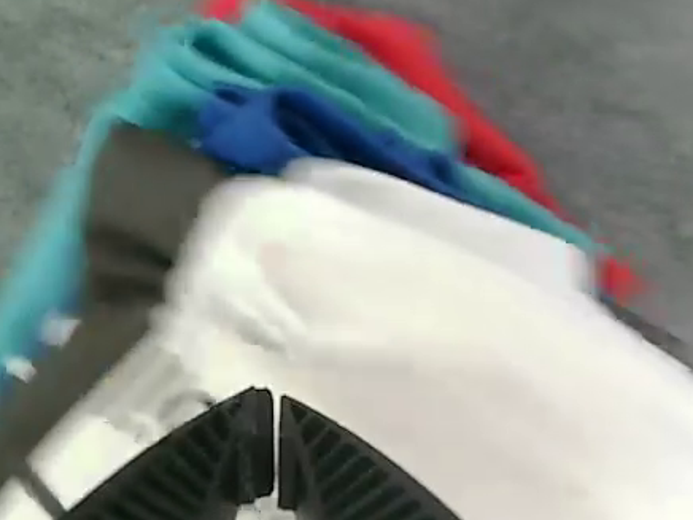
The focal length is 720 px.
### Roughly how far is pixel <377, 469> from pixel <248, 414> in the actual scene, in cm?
2.5 cm

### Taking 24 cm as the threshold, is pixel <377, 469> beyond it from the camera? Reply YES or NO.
NO

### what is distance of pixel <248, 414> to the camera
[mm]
120 mm

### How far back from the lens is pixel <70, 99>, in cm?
18.0 cm

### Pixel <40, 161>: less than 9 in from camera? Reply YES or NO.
YES

